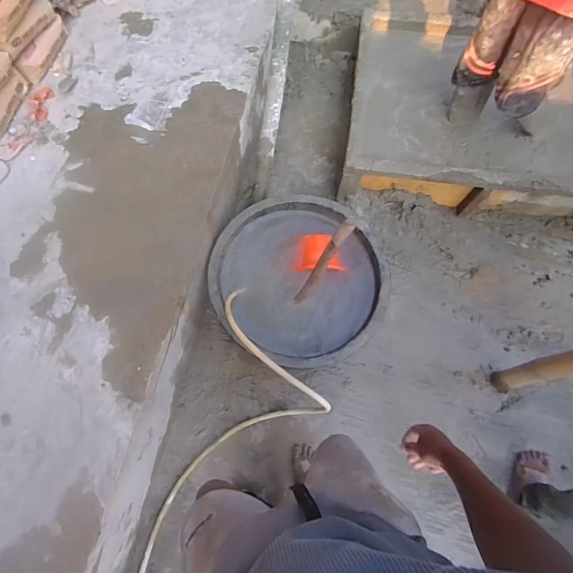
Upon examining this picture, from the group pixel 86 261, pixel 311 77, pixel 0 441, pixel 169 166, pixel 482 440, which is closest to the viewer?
pixel 0 441

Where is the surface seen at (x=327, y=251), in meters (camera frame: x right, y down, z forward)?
(0.116, -0.110, 1.057)

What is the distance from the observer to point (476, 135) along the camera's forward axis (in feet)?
4.893

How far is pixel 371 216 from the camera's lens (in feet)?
5.506

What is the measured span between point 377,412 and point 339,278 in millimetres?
570

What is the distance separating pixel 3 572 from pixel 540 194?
2.092 meters

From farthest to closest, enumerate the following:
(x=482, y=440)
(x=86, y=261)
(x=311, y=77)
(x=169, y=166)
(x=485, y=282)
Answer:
(x=311, y=77)
(x=485, y=282)
(x=482, y=440)
(x=169, y=166)
(x=86, y=261)

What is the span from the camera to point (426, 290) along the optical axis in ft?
5.323

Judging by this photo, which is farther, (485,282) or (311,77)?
(311,77)

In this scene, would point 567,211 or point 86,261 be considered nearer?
point 86,261

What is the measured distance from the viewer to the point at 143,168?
127.4cm

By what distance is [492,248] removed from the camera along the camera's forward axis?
166.5 cm

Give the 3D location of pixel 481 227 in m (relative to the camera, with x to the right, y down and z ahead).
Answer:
(0.858, -0.278, 1.656)

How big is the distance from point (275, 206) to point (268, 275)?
0.934 ft

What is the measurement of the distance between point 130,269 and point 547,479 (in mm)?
1612

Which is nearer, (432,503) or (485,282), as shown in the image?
(432,503)

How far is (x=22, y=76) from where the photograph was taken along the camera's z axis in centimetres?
126.2

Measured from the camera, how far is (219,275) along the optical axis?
136.5 cm

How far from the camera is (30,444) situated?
0.982 metres

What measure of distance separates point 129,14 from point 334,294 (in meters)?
1.589

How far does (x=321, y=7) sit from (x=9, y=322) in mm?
2081

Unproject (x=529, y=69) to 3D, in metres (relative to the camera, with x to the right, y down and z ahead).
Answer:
(0.745, -0.680, 1.115)

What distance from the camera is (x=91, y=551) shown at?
0.925 meters
